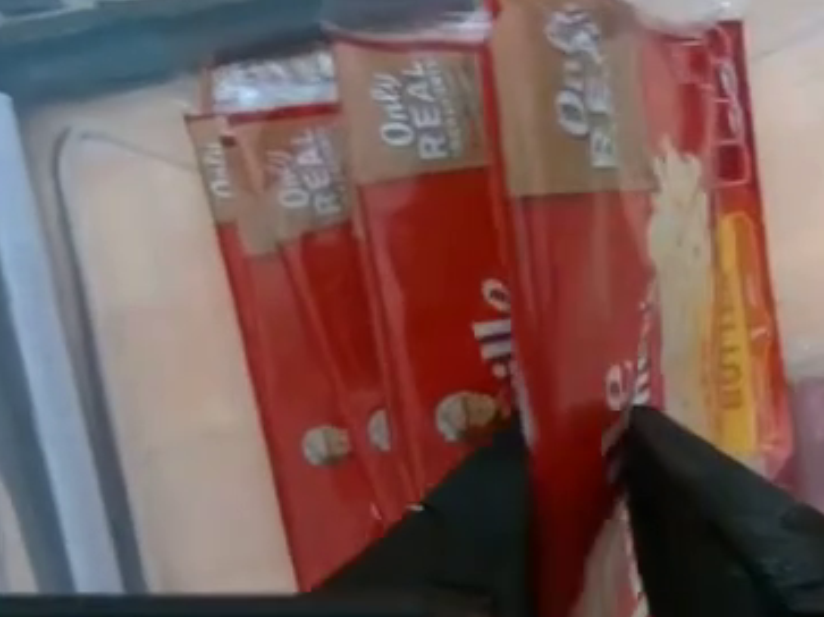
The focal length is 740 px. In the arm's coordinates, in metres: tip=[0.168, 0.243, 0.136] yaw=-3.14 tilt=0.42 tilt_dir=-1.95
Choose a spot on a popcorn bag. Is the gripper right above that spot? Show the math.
Popcorn bag: pixel (636, 266)
Where the gripper would land: (584, 446)
Error right in the picture ≈ 0.006 m
Error up in the picture ≈ 0.026 m
Picture right, in the arm's axes = (cos(yaw), sin(yaw)) = (cos(-3.14), sin(-3.14)) = (-1.000, -0.002)
Picture up, in the arm's axes = (-sin(yaw), cos(yaw)) = (0.002, -1.000)
Move = error right × picture right + error up × picture up = 0.006 × (-1.000, -0.002) + 0.026 × (0.002, -1.000) = (-0.006, -0.026) m
New position = tip + move = (0.168, 0.243) + (-0.006, -0.026) = (0.162, 0.217) m
Distance to move = √((-0.006)² + (-0.026)²) = 0.027 m
Lined up (within 0.02 m)? 0.027 ≥ 0.02, so no
